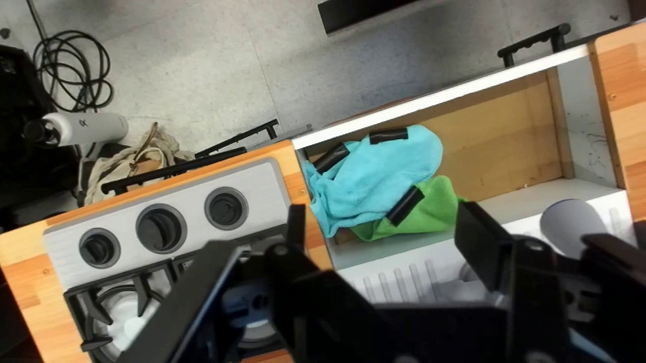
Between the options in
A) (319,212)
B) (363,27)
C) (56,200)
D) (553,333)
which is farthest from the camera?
(56,200)

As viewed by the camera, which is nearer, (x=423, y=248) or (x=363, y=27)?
(x=423, y=248)

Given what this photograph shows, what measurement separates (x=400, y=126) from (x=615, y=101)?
224 mm

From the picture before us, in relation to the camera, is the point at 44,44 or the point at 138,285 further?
the point at 44,44

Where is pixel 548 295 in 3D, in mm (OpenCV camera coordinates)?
(56, 28, 93)

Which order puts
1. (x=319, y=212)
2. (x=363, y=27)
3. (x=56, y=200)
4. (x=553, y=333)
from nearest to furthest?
(x=553, y=333) < (x=319, y=212) < (x=363, y=27) < (x=56, y=200)

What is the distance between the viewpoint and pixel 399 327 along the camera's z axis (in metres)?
0.082

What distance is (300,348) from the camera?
0.337 ft

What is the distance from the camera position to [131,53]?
3.466 ft

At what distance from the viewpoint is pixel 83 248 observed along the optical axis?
42.9 cm

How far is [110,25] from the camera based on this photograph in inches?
41.35

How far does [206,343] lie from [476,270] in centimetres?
10.8

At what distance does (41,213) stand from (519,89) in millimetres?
1381

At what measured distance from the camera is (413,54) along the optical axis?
975mm

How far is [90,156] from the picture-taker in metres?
1.116

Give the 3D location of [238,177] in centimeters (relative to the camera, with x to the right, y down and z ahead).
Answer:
(-9.4, -0.5, 41.4)

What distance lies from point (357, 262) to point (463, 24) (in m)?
0.789

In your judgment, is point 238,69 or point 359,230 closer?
point 359,230

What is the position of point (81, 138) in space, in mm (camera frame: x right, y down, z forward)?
(-618, -112, 947)

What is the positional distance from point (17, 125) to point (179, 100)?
438 millimetres

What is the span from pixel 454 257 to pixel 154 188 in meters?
0.360

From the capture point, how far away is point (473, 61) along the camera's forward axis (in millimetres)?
963

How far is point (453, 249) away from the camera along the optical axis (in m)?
0.418
